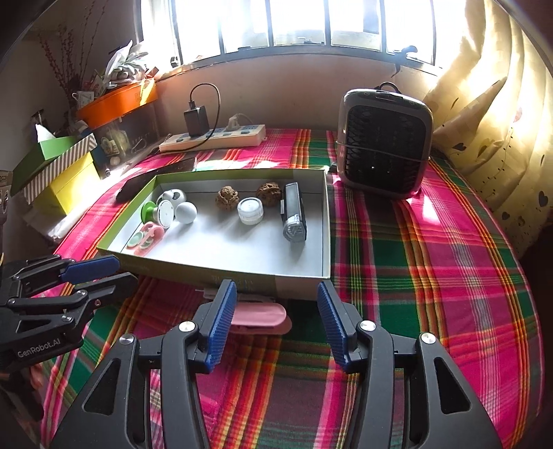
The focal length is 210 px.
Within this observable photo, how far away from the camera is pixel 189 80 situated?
18.22 inches

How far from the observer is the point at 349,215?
0.232 m

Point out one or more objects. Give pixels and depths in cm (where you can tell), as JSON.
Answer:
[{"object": "small clear jar", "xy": [250, 210]}, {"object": "shallow green-rimmed box", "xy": [327, 221], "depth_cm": 18.2}, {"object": "orange tray", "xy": [118, 100], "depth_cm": 34.8}, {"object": "curtain", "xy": [501, 104]}, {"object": "small heater", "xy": [384, 145], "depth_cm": 20.2}, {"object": "pink case", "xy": [145, 238], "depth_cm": 20.1}]

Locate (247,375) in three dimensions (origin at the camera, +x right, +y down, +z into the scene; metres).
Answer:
(-0.019, 0.100, 0.122)

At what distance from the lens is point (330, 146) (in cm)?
38.3

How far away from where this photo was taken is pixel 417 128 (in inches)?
6.73

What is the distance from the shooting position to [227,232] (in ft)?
0.734

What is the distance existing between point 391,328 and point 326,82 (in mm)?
511

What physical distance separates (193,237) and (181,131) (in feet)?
1.726

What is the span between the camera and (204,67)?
1.419ft

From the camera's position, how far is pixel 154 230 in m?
0.212

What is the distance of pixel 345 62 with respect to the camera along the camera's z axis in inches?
14.12

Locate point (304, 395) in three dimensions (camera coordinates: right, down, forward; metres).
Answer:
(0.020, 0.108, 0.109)

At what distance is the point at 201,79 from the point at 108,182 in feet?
1.223

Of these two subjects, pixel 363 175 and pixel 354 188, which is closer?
pixel 363 175

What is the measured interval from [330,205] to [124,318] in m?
0.257

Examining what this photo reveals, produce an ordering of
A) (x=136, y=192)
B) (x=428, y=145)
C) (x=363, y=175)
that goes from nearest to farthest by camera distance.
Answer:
(x=428, y=145), (x=363, y=175), (x=136, y=192)

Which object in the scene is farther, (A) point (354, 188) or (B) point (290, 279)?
(A) point (354, 188)
